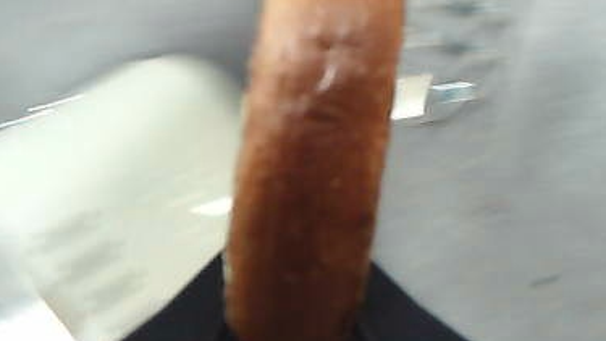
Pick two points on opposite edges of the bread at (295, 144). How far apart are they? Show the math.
Actual span ≈ 1.6 cm
Endpoints: (242, 137), (383, 156)
Apparent span = √((383 - 242)² + (156 - 137)²) = 142 px
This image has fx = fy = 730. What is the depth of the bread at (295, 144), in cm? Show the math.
Depth = focal length · actual span / apparent span = 730 · 1.6 / 142 = 8.2 cm
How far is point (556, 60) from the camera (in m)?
0.303
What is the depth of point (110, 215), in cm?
26.8
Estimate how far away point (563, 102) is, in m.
0.308
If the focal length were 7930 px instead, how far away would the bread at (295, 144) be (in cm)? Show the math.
Depth = focal length · actual span / apparent span = 7930 · 1.6 / 142 = 89.4 cm
